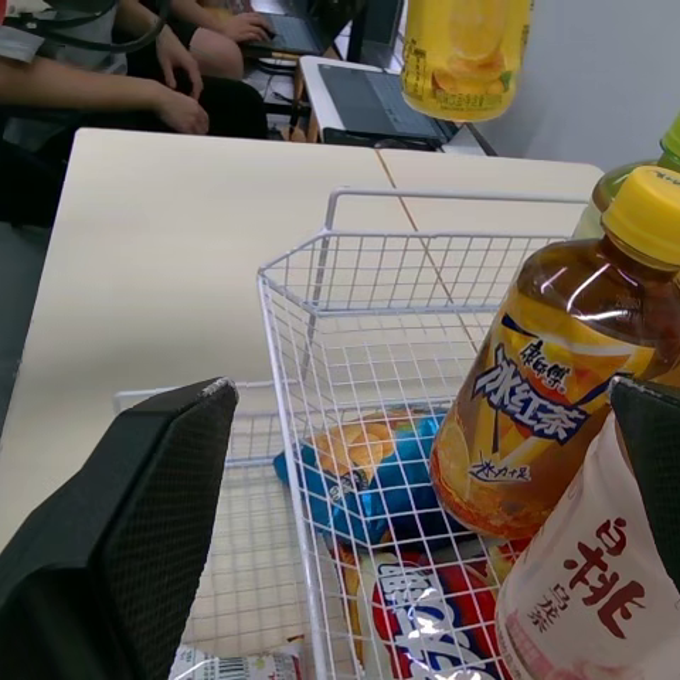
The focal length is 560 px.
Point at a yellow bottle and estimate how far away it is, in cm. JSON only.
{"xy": [465, 46], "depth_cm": 28.1}
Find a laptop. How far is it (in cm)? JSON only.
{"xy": [393, 121], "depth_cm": 124.5}
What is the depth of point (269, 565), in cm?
37.2
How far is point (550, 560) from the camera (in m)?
0.187
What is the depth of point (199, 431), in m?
0.083
